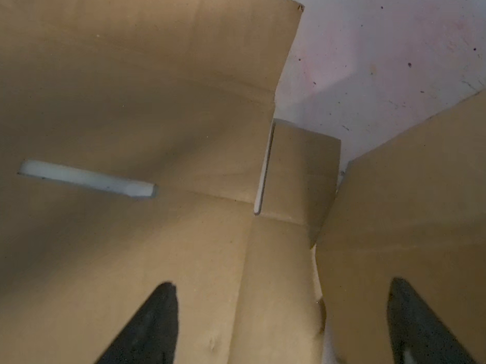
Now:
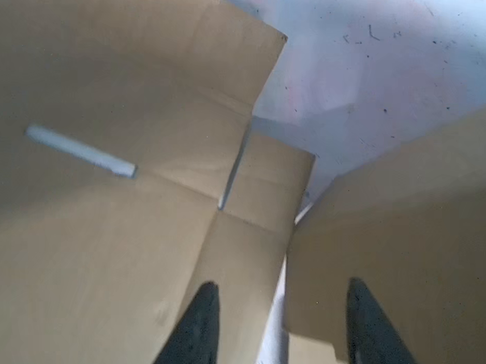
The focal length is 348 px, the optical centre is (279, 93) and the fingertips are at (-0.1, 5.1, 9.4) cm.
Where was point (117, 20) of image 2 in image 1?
[102, 20]
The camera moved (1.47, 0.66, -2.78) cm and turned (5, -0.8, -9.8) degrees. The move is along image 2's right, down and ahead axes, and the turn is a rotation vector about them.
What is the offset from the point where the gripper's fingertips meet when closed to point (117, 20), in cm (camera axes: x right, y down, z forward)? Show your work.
In image 1: (102, 20)
Lens distortion: small
Without the rotation = (102, 20) rotated by (-5, 0.8, 9.8) degrees = (123, 24)
Shift in x = 123 - 117 = 6 px, too small to triangulate
Estimated depth ≈ 20.6 cm
Right of the camera ≈ -9.6 cm
Down from the camera ≈ -4.0 cm
From the fingertips = (right, down, depth) - fingertips = (-9.6, -4.0, 20.6) - (-0.1, 5.1, 9.4) = (-9.5, -9.1, 11.2) cm
Between the fingers? no
